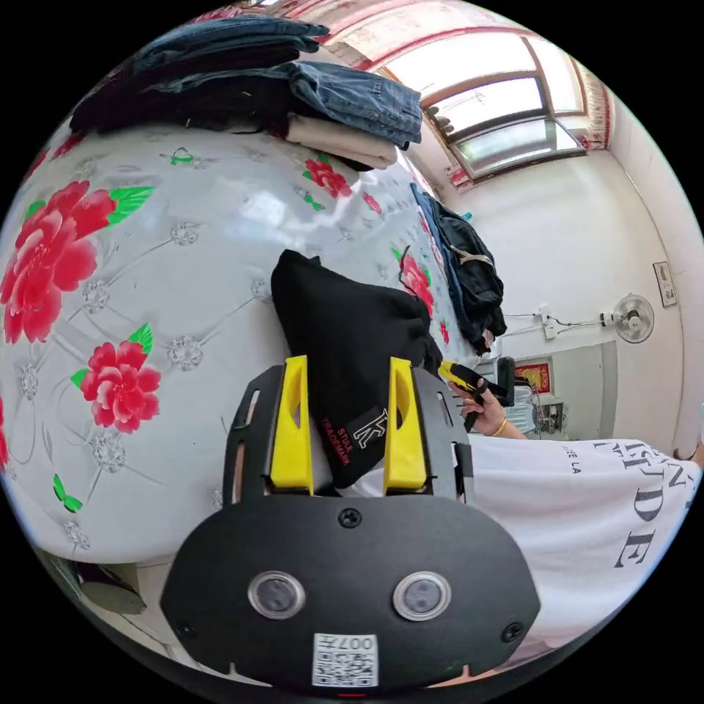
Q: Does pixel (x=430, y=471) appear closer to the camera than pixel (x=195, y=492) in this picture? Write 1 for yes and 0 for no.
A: 1
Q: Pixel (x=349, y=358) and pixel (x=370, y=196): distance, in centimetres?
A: ~57.3 centimeters
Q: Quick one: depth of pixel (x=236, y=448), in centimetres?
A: Pixel (x=236, y=448) sits about 6.8 centimeters away.
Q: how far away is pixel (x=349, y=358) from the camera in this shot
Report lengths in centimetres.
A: It's roughly 24.0 centimeters from the lens.
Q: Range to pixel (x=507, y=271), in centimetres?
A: Its depth is about 174.9 centimeters.
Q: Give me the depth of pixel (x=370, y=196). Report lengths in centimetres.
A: 52.3 centimeters or so.
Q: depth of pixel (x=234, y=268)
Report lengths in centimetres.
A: It's about 21.2 centimeters away.
